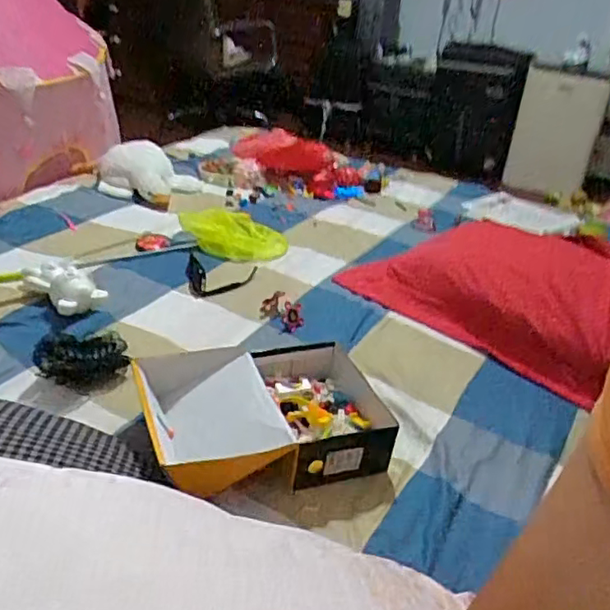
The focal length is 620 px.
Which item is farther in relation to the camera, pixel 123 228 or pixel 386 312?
pixel 123 228

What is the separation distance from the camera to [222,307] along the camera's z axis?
3.586 feet

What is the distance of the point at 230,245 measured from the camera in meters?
1.260

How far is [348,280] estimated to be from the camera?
1212 mm

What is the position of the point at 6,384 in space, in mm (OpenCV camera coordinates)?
(-409, 109, 848)

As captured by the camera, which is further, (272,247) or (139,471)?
(272,247)

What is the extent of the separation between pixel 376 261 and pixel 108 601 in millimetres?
971

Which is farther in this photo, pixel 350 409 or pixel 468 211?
pixel 468 211

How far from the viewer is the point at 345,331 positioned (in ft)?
3.554

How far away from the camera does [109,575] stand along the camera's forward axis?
40.1 centimetres

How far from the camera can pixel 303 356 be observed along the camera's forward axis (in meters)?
0.885

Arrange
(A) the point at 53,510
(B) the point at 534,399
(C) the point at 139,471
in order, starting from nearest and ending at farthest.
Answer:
(A) the point at 53,510, (C) the point at 139,471, (B) the point at 534,399

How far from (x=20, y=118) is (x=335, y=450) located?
42.98 inches

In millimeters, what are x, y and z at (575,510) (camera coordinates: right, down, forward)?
(122, 93, 279)

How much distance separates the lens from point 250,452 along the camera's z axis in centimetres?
68.2

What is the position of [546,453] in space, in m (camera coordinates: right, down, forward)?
(0.328, 0.201, 0.840)

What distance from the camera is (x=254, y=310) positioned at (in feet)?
3.650

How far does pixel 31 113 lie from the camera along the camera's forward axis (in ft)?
4.529

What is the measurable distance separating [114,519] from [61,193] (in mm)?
1124

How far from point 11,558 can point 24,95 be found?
3.958 feet

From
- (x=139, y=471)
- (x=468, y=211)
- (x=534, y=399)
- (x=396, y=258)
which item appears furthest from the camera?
(x=468, y=211)

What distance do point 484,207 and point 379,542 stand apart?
45.01 inches

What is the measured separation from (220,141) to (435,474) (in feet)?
4.390
